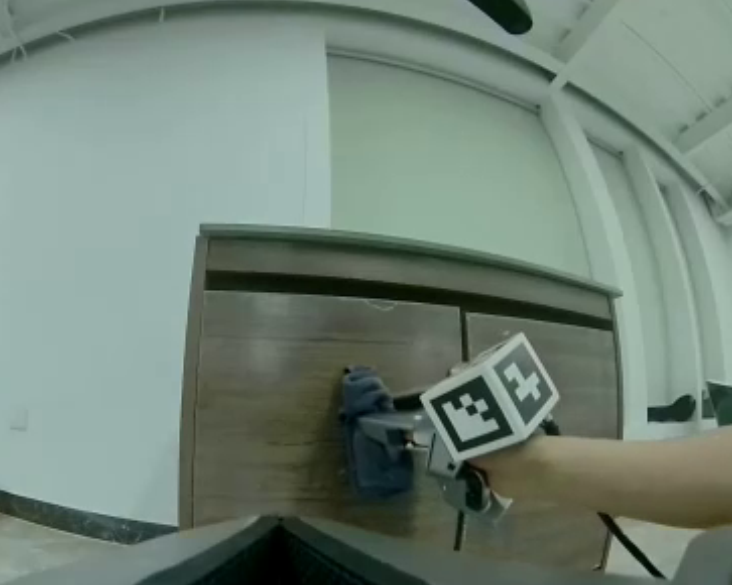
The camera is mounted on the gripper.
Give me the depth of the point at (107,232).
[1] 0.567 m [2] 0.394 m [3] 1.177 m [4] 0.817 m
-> 4
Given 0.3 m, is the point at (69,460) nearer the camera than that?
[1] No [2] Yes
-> 1
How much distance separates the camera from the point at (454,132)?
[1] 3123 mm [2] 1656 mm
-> 2
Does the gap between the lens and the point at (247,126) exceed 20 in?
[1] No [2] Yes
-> 2
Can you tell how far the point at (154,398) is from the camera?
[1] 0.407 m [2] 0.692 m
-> 2
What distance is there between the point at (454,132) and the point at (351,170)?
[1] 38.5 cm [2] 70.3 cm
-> 2
